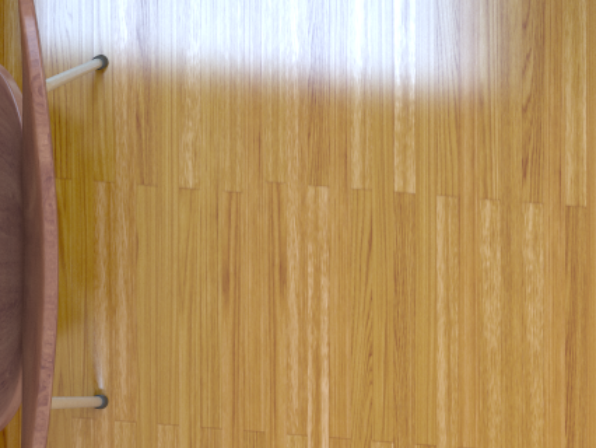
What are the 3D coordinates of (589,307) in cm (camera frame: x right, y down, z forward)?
(35, 10, 155)

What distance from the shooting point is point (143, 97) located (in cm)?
149

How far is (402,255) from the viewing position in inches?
60.1

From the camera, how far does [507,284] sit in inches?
60.7

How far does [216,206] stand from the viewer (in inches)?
59.2

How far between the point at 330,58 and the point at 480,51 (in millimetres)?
182

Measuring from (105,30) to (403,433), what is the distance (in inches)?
23.9

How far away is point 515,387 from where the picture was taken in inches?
60.9

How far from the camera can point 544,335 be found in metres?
1.55

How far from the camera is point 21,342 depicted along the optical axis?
1.08 meters

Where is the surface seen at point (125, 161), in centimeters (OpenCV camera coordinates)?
(-21, -8, 149)

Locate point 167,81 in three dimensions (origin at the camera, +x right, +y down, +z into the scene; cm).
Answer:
(-16, -17, 149)

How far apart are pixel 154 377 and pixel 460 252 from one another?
401mm

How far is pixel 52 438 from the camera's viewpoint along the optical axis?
4.89 feet

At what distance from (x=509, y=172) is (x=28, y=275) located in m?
0.73

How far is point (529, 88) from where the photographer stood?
1.54 m

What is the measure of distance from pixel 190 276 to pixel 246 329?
9 centimetres

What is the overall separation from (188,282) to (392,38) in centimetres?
39
